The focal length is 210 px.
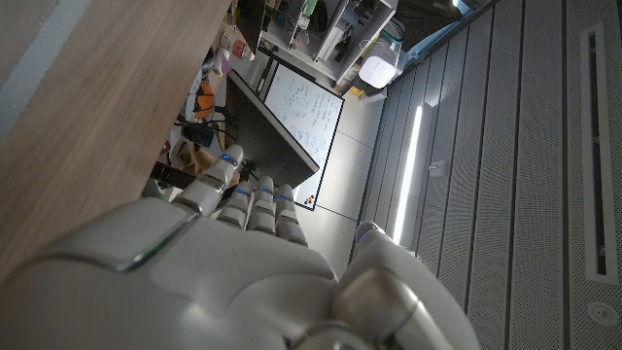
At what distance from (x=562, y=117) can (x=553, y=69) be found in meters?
0.30

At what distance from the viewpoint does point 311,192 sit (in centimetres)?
209.9

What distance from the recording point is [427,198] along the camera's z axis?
1724 mm

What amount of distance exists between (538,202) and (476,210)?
0.957 ft

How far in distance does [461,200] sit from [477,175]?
181mm

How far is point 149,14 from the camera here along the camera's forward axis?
9.04 inches

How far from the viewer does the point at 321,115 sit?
2.22 m

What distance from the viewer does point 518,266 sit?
3.572 ft

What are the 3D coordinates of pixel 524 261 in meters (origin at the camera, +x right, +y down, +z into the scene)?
(1.084, 0.372, 1.074)

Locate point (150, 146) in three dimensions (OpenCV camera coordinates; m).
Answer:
(-0.245, -0.049, 0.337)

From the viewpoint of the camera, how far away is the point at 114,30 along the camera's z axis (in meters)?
0.19

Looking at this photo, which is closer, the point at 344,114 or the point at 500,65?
the point at 500,65

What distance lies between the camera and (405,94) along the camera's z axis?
240.5 cm

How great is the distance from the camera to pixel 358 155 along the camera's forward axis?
257.0 centimetres

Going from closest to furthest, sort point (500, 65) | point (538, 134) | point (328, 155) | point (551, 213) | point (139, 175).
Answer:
1. point (139, 175)
2. point (551, 213)
3. point (538, 134)
4. point (500, 65)
5. point (328, 155)

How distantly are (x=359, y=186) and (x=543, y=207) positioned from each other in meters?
1.56

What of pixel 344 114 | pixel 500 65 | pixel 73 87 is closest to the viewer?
pixel 73 87

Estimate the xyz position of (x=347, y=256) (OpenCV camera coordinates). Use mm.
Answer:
(449, 775, 2379)

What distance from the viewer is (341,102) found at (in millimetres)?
2312

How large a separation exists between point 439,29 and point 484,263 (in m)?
1.94

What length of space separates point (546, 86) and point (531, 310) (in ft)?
3.68

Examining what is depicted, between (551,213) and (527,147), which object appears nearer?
(551,213)

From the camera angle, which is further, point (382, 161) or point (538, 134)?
point (382, 161)
